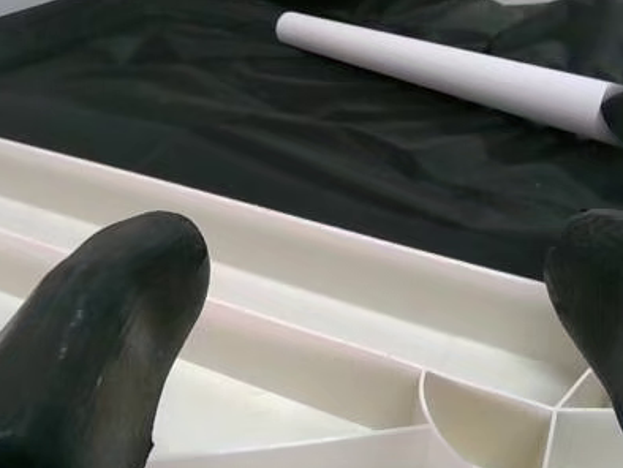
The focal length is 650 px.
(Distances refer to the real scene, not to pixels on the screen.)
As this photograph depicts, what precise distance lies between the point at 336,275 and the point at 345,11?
408 millimetres

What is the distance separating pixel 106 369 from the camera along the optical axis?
0.065m

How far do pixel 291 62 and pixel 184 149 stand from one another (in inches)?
6.36

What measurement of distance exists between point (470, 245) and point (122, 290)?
0.764 ft

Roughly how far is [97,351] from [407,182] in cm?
29.1

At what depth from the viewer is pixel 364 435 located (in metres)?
0.193

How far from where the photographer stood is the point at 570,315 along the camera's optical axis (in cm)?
9.5

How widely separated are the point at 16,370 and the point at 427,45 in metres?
0.401

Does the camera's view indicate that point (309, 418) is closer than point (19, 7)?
Yes

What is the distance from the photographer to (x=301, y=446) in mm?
191

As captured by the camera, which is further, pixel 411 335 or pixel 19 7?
pixel 19 7

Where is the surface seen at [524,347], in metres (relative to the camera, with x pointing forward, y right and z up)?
(0.213, 0.071, -0.037)

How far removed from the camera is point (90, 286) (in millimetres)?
71

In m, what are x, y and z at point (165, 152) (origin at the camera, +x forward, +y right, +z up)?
(0.362, -0.082, 0.046)

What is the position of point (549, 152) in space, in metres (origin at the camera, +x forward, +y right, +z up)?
(0.377, 0.142, 0.049)

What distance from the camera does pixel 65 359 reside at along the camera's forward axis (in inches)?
2.45

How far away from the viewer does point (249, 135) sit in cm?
38.2

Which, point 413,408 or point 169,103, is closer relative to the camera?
point 413,408

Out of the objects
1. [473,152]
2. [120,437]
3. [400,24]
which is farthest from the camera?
[400,24]

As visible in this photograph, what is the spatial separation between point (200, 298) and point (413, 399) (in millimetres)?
116

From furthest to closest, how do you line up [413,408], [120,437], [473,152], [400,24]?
[400,24] > [473,152] > [413,408] > [120,437]

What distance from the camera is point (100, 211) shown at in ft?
0.878

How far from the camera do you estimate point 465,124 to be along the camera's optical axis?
0.405 metres
